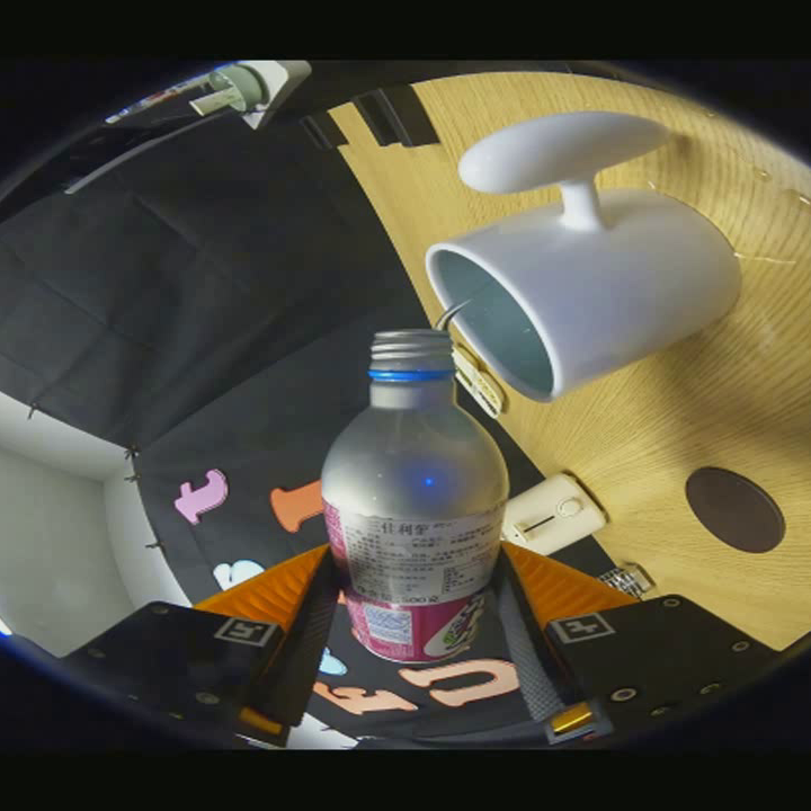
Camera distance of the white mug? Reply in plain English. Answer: Looks like 7.9 cm.
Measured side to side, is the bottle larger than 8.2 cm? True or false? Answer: False
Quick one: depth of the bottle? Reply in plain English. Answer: Around 9.9 cm.
